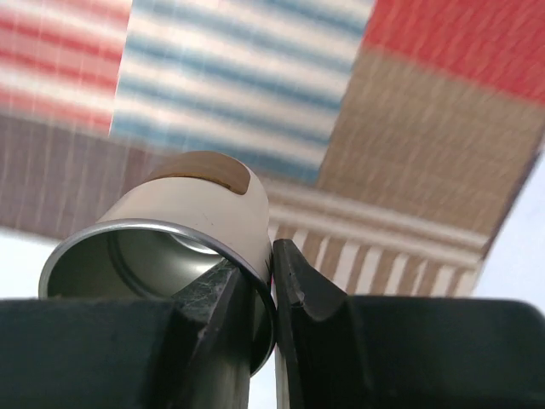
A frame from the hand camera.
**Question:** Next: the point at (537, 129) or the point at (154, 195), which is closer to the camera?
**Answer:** point at (154, 195)

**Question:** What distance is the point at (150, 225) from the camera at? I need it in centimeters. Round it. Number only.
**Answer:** 10

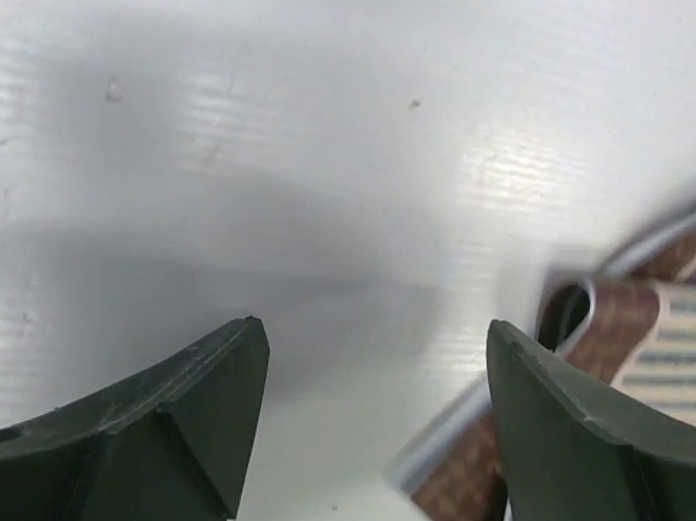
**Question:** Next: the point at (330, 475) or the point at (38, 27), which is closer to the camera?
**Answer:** point at (38, 27)

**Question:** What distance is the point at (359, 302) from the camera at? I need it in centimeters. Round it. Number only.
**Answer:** 16

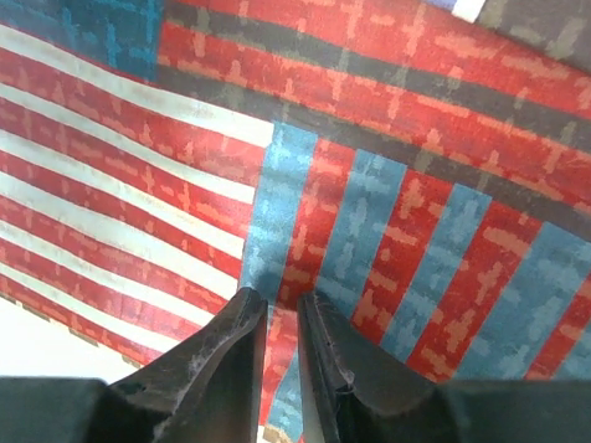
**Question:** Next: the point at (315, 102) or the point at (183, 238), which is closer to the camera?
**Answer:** point at (315, 102)

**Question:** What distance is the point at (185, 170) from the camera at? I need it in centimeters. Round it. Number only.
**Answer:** 14

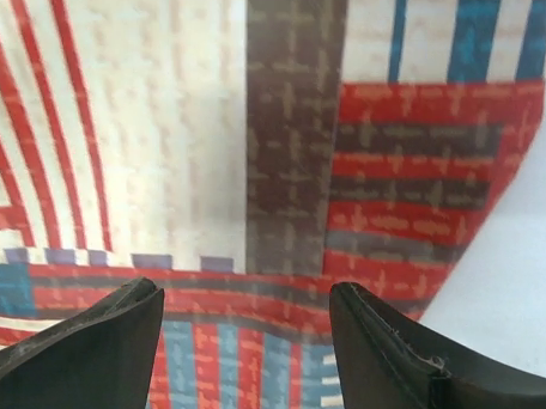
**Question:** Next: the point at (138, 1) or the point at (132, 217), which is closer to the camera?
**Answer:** point at (138, 1)

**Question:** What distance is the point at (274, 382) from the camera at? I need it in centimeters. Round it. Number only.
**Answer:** 20

